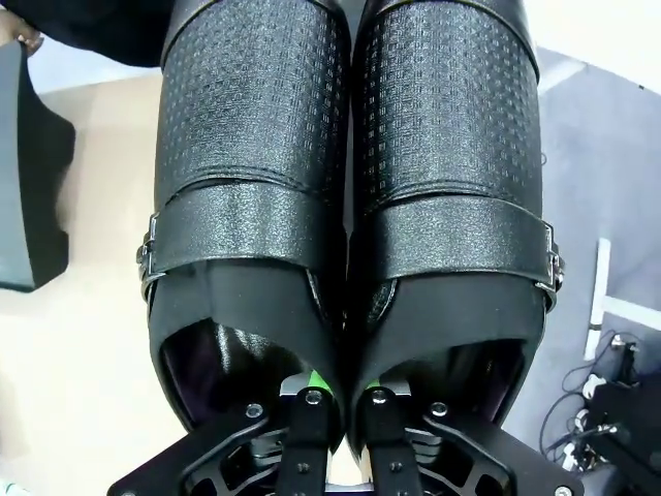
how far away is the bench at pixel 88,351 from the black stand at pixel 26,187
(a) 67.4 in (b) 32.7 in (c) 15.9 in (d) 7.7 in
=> (d)
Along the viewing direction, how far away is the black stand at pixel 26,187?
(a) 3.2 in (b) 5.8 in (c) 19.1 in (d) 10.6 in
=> (d)
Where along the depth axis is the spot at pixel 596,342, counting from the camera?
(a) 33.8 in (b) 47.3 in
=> (b)
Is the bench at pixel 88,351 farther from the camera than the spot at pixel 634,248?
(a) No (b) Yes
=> (a)
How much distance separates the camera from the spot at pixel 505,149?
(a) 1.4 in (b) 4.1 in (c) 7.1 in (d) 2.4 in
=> (b)
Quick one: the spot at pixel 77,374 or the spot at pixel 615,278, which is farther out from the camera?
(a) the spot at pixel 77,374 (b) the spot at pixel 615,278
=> (b)
